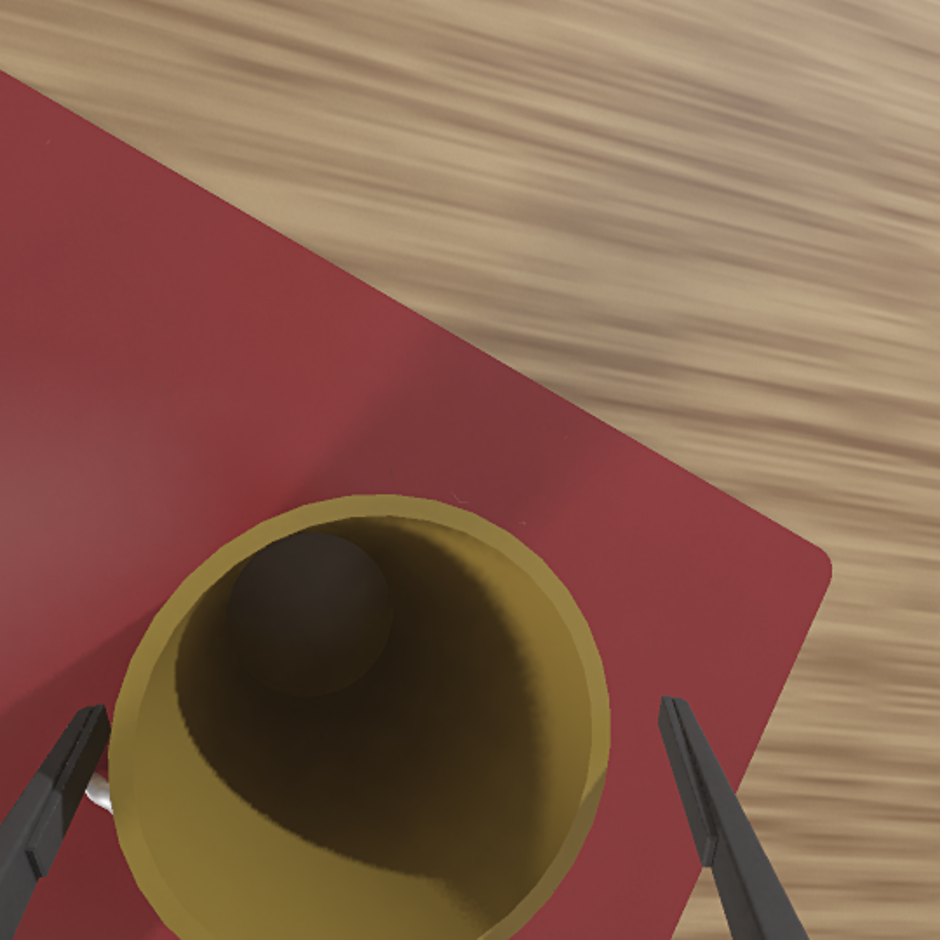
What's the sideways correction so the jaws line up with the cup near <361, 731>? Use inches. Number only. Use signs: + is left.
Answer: 0.4
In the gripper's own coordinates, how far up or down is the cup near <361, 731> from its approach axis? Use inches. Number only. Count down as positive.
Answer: 2.1
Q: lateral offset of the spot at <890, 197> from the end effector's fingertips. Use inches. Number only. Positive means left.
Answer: -6.1
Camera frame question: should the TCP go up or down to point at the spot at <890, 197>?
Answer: up
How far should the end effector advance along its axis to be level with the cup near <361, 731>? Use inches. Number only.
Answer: 1.9
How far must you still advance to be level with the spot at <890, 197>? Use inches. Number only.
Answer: 7.2
